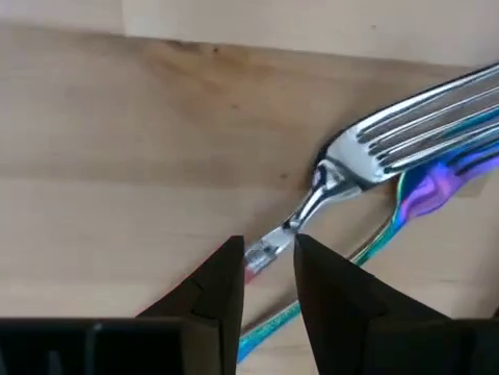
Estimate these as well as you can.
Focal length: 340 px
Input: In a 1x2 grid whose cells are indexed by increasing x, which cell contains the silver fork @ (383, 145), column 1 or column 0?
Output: Column 1
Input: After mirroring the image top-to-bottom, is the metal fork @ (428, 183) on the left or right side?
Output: Right
